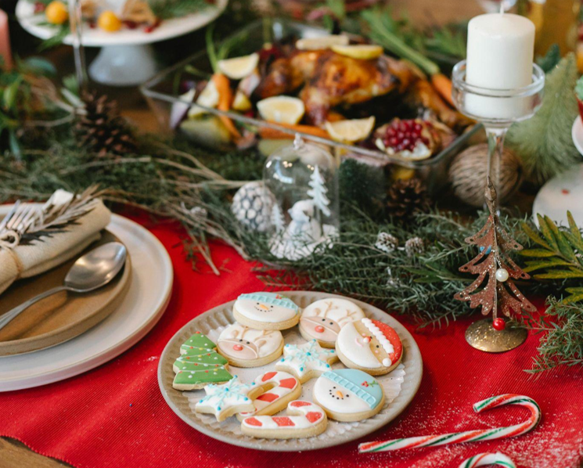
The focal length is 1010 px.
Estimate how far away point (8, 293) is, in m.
0.99
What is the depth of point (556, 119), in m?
1.13
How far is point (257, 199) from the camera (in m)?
1.11
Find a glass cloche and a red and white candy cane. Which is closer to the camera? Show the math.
Glass cloche: pixel (302, 198), depth: about 111.4 cm
Red and white candy cane: pixel (468, 433), depth: about 84.8 cm
Compare the depths: 84.8 < 111.4
Closer: red and white candy cane
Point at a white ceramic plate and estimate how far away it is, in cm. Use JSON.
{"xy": [336, 430], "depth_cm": 84.4}
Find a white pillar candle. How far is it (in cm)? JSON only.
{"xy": [499, 62], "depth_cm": 99.1}
